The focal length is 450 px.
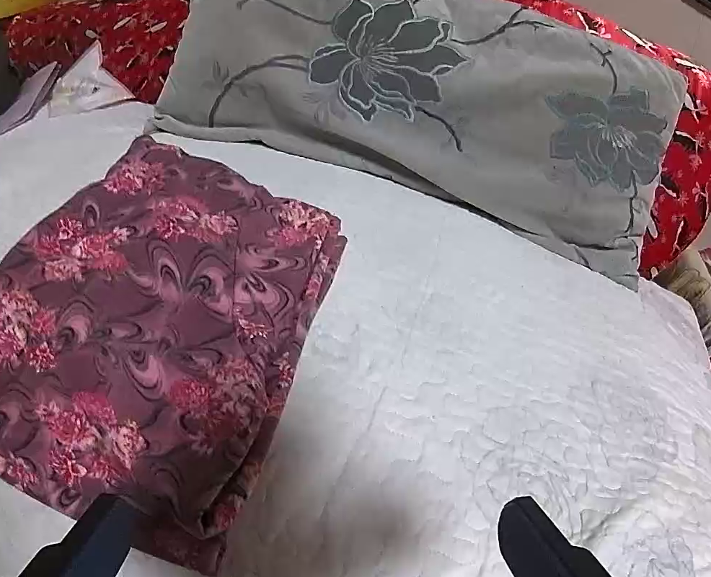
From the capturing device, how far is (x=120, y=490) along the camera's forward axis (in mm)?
189

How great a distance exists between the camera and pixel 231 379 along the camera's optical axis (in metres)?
0.25

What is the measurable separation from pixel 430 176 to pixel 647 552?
0.42 meters

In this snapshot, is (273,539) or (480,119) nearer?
(273,539)

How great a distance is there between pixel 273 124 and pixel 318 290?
27.8 cm

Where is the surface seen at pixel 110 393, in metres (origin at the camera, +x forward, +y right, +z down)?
(0.227, -0.144, 0.058)

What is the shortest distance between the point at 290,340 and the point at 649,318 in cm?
39.8

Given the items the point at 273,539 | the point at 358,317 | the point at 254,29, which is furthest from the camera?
the point at 254,29

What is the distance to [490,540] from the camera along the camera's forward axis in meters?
0.21

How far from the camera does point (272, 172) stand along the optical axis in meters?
0.48

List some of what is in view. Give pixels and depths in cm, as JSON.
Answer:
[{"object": "grey flowered pillow", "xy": [433, 93], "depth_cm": 46.1}]

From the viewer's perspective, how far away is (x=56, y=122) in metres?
0.57

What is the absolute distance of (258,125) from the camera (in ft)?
1.69

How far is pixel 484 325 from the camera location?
34.9cm

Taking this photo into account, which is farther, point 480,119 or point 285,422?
point 480,119

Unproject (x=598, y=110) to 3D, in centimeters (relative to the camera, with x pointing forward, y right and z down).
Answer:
(42.6, 27.9, -21.4)

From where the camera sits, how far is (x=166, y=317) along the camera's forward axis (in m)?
0.28

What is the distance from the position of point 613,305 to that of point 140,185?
0.49 meters
